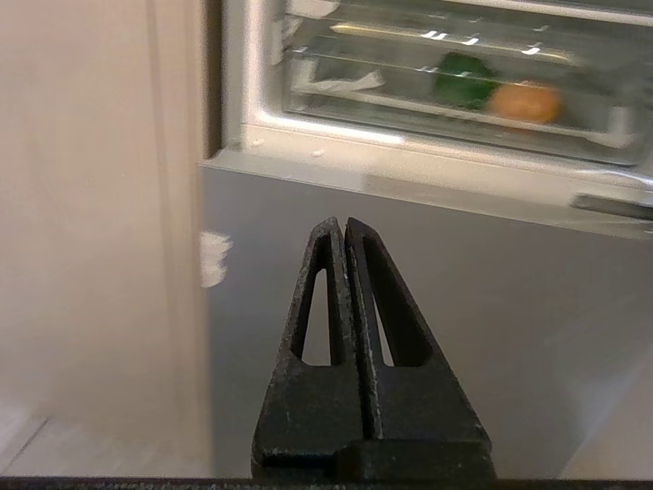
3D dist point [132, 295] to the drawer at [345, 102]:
51.1 cm
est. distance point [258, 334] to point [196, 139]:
29.5 cm
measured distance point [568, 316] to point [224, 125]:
49.8 cm
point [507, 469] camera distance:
71.1 cm
